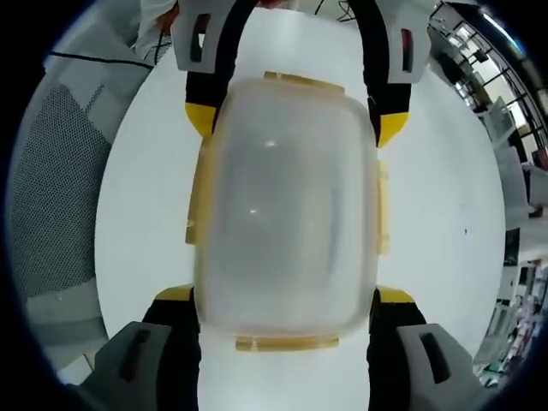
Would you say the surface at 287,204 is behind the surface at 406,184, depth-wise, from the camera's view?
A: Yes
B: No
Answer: B
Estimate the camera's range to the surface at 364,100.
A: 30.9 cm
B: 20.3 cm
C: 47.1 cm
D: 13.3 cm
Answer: B
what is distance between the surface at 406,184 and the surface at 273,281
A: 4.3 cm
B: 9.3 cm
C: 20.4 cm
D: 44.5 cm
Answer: C
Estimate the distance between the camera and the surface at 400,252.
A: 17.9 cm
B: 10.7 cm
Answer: A
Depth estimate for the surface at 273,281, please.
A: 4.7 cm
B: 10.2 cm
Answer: B
